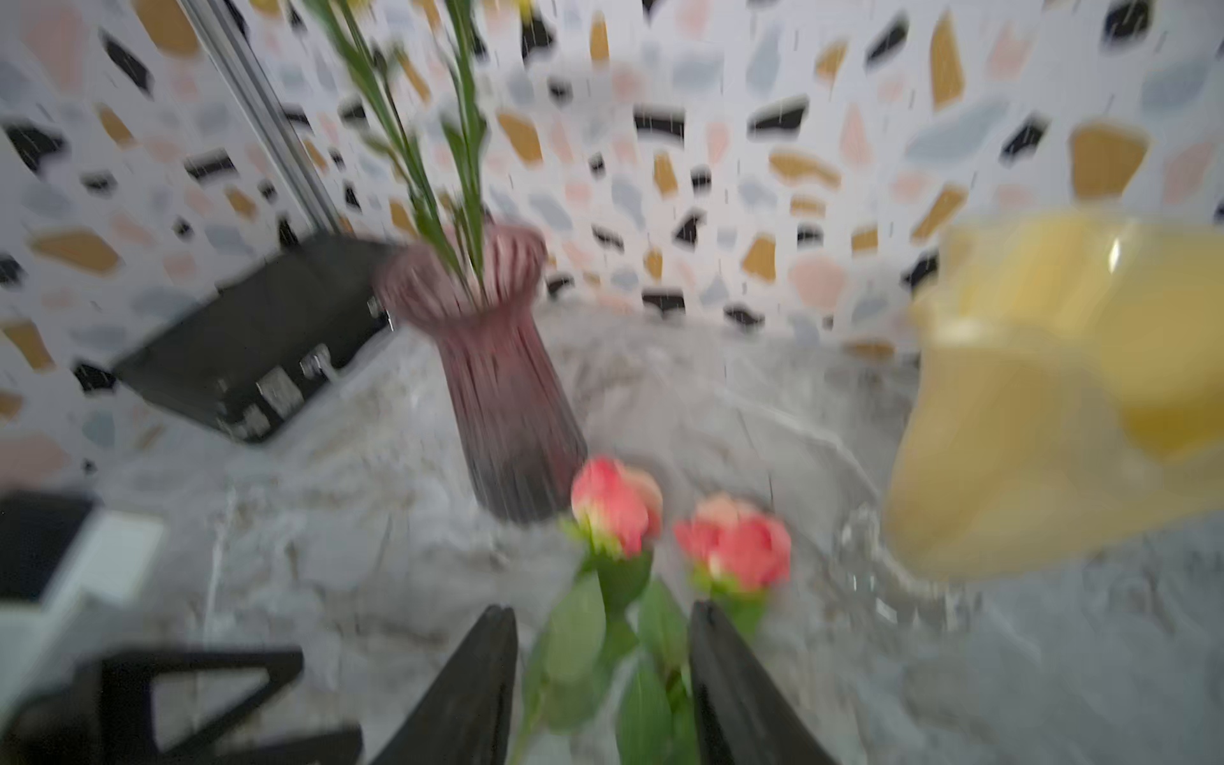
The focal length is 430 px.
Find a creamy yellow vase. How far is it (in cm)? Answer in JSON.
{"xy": [1048, 398], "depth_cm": 14.5}
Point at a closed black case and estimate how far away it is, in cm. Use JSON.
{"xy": [257, 346], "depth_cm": 46.8}
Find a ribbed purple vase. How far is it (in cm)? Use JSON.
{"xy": [507, 398], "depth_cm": 28.2}
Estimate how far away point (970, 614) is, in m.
0.294
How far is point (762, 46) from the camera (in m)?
0.354
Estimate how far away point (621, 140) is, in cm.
44.4
